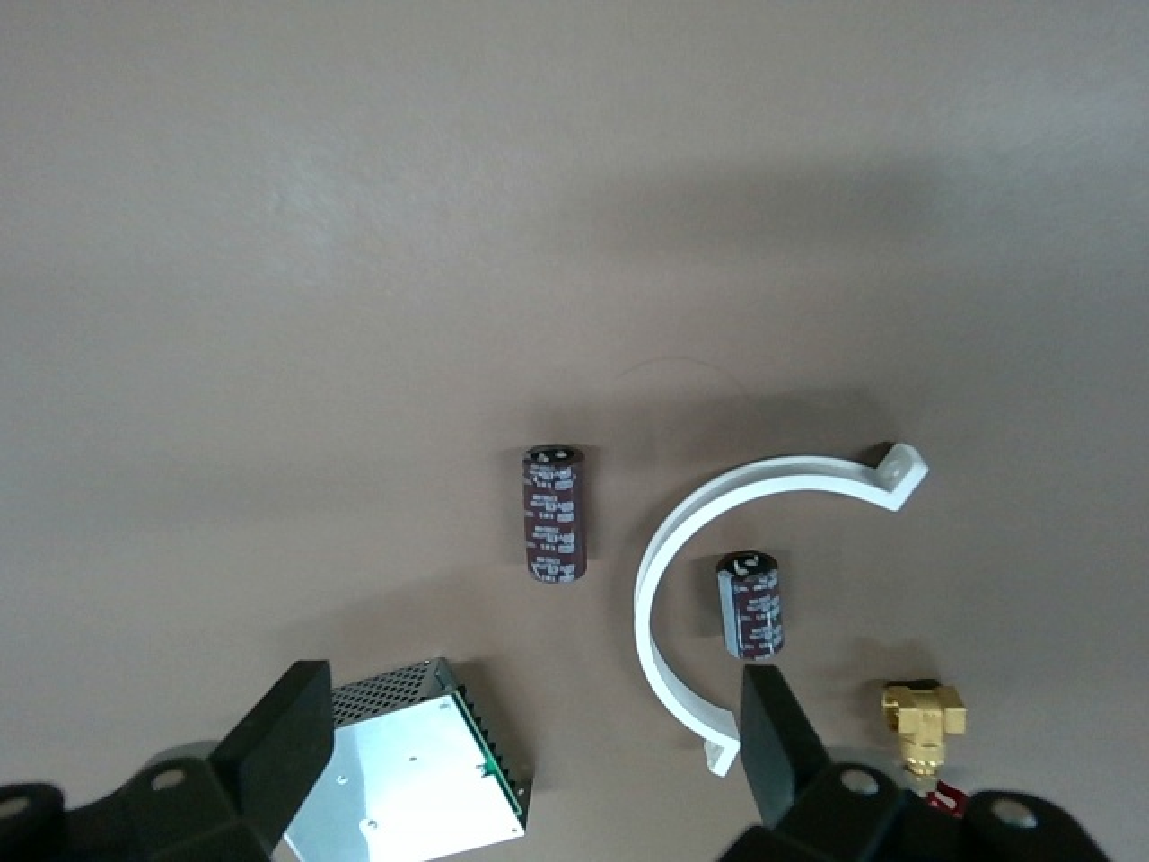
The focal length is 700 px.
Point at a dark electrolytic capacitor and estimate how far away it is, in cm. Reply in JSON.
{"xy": [552, 467], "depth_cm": 31.7}
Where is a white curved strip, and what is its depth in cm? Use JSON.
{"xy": [887, 483], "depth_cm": 32.3}
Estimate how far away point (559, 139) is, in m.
0.30
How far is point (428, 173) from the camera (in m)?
0.30
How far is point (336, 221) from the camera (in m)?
0.31
